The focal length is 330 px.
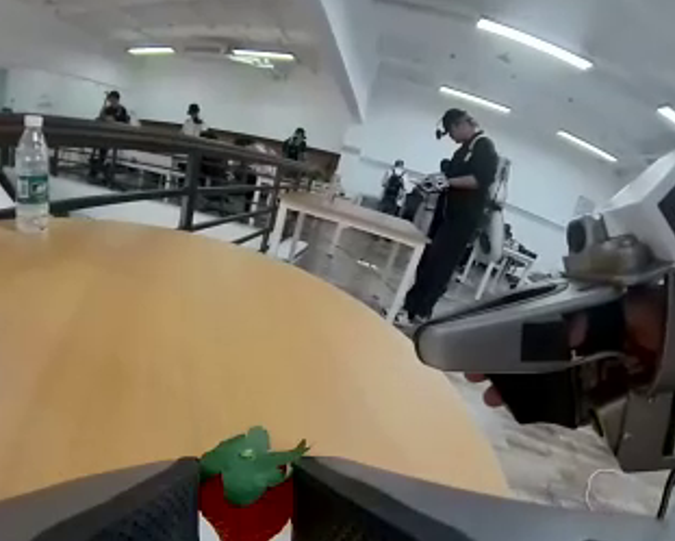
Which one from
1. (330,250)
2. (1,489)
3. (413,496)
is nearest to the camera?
(413,496)

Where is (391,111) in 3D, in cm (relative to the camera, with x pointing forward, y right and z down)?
(596.7, 108.3, -289.3)

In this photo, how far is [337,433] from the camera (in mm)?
297

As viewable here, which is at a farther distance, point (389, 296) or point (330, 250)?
point (330, 250)

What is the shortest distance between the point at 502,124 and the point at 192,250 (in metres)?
6.769

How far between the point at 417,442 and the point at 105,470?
294 millimetres

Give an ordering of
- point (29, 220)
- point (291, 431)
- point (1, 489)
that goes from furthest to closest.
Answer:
point (29, 220) → point (291, 431) → point (1, 489)

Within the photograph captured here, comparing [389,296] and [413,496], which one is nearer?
[413,496]

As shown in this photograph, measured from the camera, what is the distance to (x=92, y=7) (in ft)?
12.782

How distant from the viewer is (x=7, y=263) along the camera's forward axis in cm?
33.5

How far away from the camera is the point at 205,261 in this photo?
23.61 inches

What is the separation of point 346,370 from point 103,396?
0.925 ft

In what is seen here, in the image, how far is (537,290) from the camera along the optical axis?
0.199 metres

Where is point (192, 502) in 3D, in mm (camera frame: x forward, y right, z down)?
(76, -39, 69)

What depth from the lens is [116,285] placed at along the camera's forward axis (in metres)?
0.401

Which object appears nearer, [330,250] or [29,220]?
[29,220]

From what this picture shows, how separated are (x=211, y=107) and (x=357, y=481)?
6954 mm

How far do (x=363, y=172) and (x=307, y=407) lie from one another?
6116mm

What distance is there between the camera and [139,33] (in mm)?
4948

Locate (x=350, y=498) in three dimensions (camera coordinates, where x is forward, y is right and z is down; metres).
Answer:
(0.066, 0.006, 0.051)

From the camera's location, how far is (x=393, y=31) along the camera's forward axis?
4600 millimetres

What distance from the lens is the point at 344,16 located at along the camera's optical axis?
2.667m

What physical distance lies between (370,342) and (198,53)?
23.532 feet
